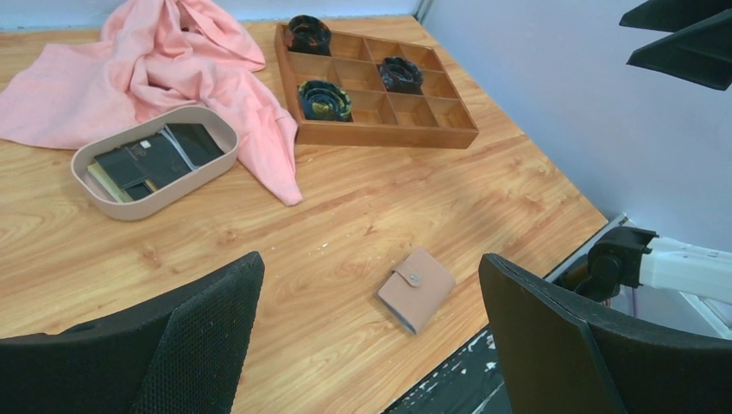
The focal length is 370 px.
Right now, the card holder at (413,293) is 357 mm from the gripper tips.
